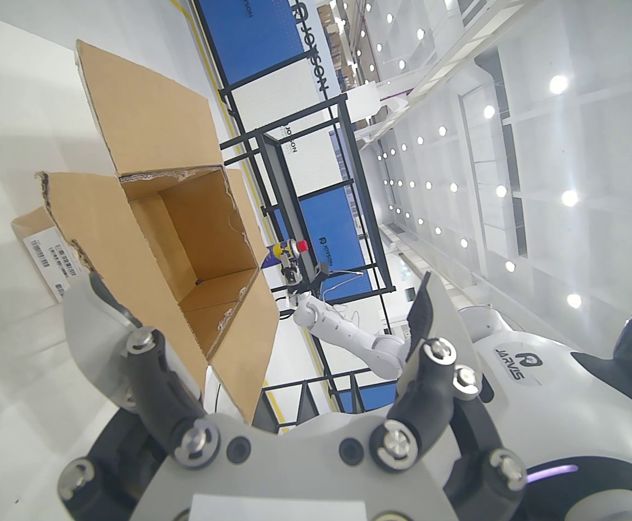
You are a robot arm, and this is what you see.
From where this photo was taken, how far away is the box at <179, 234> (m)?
The camera is 0.56 meters from the box at <179, 234>.

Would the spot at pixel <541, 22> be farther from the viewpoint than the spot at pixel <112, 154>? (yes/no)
Yes.

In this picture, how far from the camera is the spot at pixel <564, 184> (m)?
About 3.81 meters.

